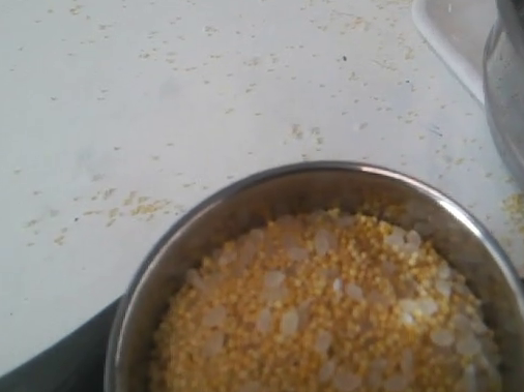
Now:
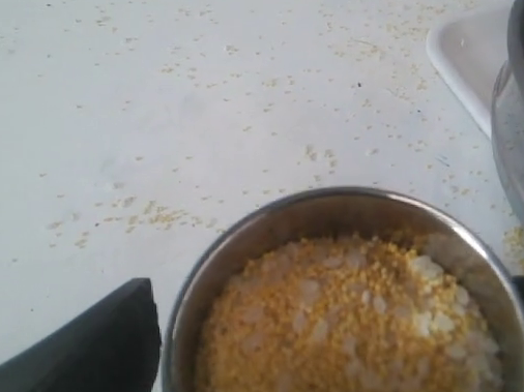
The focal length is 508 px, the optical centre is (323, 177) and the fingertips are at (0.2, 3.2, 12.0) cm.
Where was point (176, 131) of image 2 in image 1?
[155, 118]
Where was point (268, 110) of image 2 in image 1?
[251, 90]
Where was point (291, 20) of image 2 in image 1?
out of view
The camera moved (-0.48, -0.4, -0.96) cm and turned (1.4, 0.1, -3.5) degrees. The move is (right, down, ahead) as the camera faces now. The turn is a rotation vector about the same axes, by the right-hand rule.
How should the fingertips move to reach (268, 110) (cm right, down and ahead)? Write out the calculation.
Match in image 1: (251, 90)
Lens distortion: small
With the camera's turn undone = (251, 90) rotated by (-1.4, -0.1, 3.5) degrees = (255, 98)
Disparity in x = 255 − 268 = -13 px
Pixels from centre = 255 − 323 = -68 px
Depth = (focal length × move right − pixels from centre × move ahead) ÷ disparity = (508 × (-0.48) − (-68) × (-0.96)) ÷ (-13) = (-243.84 − 65.28) ÷ (-13) = -309.12 ÷ (-13) = 23.8 cm
Right of the camera = (x − centre x) × depth ÷ focal length = (268 − 323) × 23.8 ÷ 508 = -2.6 cm
Down from the camera = (y − centre y) × depth ÷ focal length = (110 − 177) × 23.8 ÷ 508 = -3.1 cm
From the fingertips = (right, down, depth) − fingertips = (-2.6, -3.1, 23.8) − (0.2, 3.2, 12.0) = (-2.8, -6.3, 11.8) cm
If I closed now, would that point be between the fingertips? no
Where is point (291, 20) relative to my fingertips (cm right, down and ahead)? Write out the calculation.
Match in image 1: out of view, so can't triangulate
Depth by eye ≈ 29.4 cm
Right of the camera = (x − centre x) × depth ÷ focal length = (291 − 323) × 29.4 ÷ 508 = -1.9 cm
Down from the camera = (y − centre y) × depth ÷ focal length = (20 − 177) × 29.4 ÷ 508 = -9.1 cm
From the fingertips = (right, down, depth) − fingertips = (-1.9, -9.1, 29.4) − (0.2, 3.2, 12.0) = (-2.1, -12.3, 17.4) cm
If I closed now, would that point be between the fingertips? no
